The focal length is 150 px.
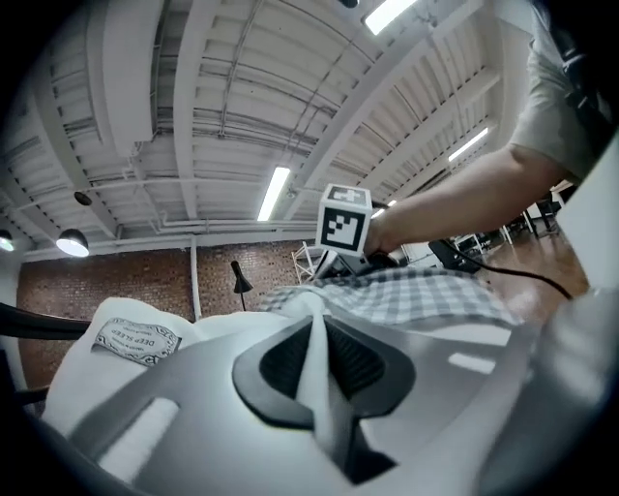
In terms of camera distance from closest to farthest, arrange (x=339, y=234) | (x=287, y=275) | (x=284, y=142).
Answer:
(x=339, y=234)
(x=284, y=142)
(x=287, y=275)

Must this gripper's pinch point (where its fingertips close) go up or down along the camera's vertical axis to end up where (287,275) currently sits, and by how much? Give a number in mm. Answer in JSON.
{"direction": "down", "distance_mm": 653}

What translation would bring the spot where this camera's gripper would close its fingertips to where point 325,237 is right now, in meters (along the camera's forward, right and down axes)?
(0.091, 0.008, -0.063)

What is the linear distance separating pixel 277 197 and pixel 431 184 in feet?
16.27

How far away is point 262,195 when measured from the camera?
272.9 centimetres

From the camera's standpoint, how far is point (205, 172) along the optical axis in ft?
5.95

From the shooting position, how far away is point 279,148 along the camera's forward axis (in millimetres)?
1926

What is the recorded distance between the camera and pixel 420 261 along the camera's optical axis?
4694mm

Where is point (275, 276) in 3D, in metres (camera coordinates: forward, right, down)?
(3.085, -0.836, 0.700)

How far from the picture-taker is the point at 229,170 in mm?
1969

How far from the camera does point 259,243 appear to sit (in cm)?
323.7

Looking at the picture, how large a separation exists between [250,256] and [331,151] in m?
2.52

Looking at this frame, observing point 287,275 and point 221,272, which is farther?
point 287,275

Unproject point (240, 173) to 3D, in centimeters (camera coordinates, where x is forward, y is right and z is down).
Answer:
(209.5, -118.6, -114.3)

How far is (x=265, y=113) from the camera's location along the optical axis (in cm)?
139.7

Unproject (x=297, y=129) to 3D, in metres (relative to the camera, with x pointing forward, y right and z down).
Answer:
(1.736, -0.227, -1.613)

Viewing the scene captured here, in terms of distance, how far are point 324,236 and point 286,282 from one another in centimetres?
314.0

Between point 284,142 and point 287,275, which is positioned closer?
point 284,142

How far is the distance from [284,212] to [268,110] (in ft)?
6.38

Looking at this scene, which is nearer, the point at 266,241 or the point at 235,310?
the point at 235,310

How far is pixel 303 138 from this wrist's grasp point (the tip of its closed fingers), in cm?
242.4

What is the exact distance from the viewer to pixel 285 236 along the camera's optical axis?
3635 millimetres

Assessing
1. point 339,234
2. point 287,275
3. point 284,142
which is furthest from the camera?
point 287,275

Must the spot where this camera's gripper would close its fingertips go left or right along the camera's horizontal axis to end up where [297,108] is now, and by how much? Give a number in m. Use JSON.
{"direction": "left", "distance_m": 0.214}

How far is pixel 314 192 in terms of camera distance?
8.546ft

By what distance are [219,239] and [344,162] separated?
2.97 meters

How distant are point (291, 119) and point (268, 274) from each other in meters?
2.80
